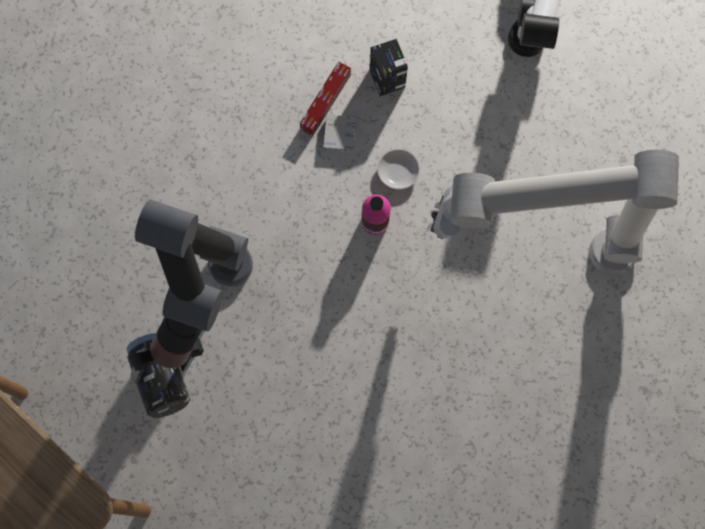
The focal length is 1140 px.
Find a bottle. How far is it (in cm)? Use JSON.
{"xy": [375, 214], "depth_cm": 249.3}
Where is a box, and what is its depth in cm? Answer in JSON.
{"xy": [325, 99], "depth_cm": 263.9}
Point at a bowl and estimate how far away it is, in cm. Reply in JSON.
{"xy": [398, 168], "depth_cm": 264.4}
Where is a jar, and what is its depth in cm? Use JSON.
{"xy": [159, 383], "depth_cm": 216.8}
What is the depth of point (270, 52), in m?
2.715
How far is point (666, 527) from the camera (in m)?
2.459
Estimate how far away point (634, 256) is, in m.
2.449
